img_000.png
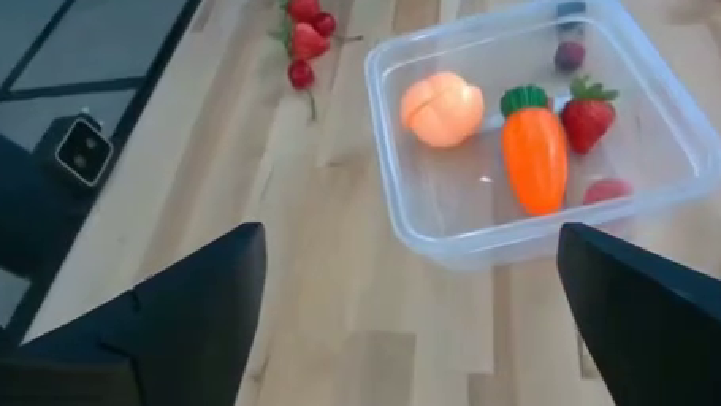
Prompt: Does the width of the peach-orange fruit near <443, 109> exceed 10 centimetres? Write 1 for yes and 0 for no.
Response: 0

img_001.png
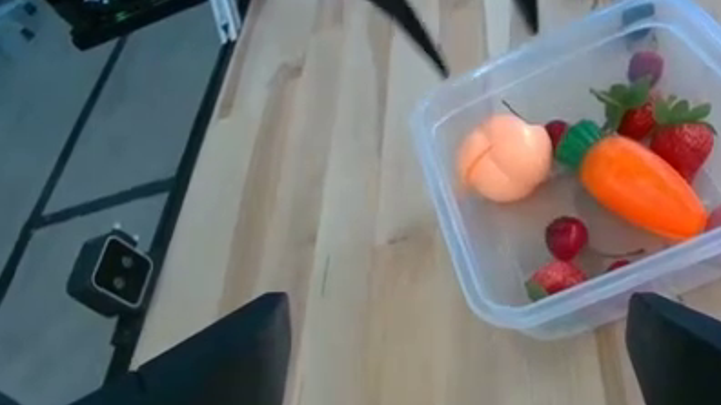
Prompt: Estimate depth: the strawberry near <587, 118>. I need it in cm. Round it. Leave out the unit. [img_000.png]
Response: 32

